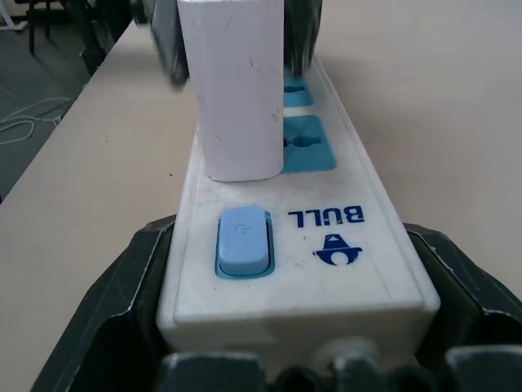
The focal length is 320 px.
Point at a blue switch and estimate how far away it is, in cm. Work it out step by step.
Pixel: (243, 255)
Edges: (217, 243), (268, 239)
Size in pixels = sqrt((268 - 217)^2 + (243 - 239)^2) = 51 px
Real size ≈ 1.1 cm
Distance = focal length * real size / size in pixels = 320 * 1.1 / 51 = 6.9 cm
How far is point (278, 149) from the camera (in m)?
0.09
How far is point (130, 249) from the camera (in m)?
0.07
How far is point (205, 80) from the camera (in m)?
0.07
